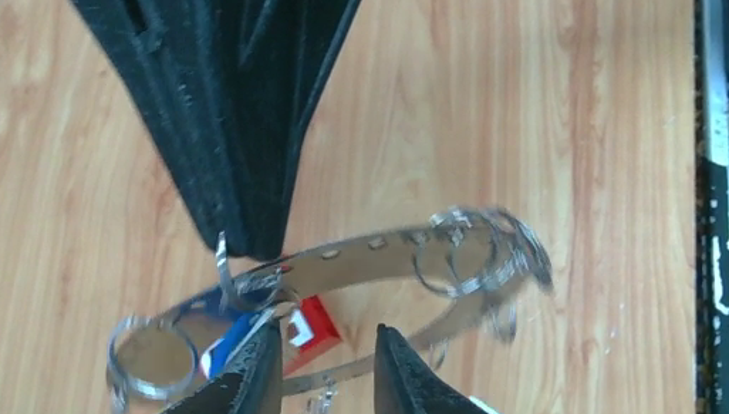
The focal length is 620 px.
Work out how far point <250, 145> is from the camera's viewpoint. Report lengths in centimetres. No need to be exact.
around 11 cm

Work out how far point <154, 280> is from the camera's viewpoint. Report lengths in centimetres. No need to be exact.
around 45 cm

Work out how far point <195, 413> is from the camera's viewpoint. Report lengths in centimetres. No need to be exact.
around 9 cm

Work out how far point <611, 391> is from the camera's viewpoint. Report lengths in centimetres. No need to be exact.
around 36 cm

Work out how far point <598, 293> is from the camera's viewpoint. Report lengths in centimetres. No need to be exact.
around 37 cm

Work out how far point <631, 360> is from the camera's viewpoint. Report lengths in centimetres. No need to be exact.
around 36 cm

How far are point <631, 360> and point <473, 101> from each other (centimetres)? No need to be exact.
around 19 cm

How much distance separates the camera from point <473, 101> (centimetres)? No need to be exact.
around 43 cm

